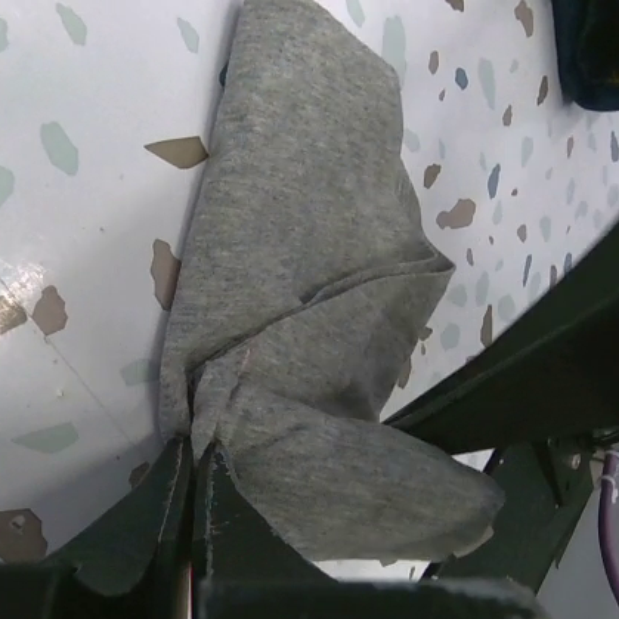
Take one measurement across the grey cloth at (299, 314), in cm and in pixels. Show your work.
Real size ~ 14.3 cm
Edges: (238, 29), (351, 557)
Apparent size = sqrt((351 - 238)**2 + (557 - 29)**2) = 540 px
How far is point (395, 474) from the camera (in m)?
0.149
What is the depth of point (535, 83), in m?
0.265
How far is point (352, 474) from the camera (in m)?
0.149
